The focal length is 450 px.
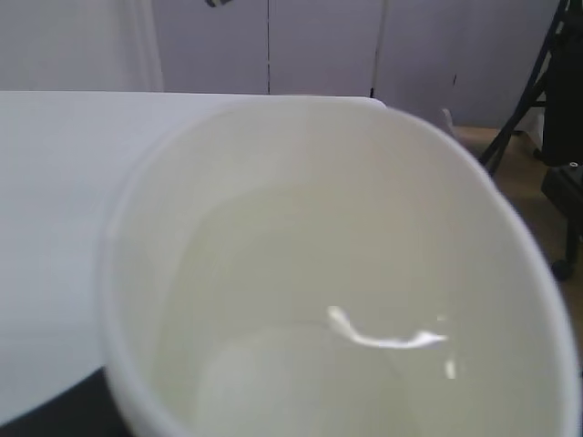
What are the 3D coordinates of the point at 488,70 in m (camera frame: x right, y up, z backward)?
(0.726, 0.491, -1.666)

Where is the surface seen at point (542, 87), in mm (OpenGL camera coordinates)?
(721, 333, -1302)

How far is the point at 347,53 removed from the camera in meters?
1.520

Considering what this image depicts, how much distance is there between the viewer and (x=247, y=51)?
148.9cm

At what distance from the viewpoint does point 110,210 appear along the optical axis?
395mm

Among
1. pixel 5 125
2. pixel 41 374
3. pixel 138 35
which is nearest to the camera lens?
pixel 41 374

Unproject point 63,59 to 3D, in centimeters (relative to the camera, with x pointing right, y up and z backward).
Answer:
(-48.5, 30.6, -96.0)

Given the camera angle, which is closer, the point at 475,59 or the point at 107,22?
the point at 107,22

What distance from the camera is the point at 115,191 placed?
1.370 ft

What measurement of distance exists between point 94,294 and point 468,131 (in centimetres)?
177.8

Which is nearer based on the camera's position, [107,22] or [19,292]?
[19,292]

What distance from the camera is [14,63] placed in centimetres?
80.2

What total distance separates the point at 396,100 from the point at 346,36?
1.080ft

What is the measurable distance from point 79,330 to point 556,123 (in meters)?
1.349

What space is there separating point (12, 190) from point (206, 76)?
117.7 cm

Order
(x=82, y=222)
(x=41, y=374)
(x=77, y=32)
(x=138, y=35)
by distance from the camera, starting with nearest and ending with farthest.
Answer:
(x=41, y=374) → (x=82, y=222) → (x=77, y=32) → (x=138, y=35)

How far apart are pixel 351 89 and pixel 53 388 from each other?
4.855 ft

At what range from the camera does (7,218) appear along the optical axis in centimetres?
38.2

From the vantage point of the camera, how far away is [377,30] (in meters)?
1.491

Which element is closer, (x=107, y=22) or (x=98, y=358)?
(x=98, y=358)

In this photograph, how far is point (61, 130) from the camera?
51.3 cm

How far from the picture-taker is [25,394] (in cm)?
25.3

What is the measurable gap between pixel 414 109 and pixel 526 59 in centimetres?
42.8
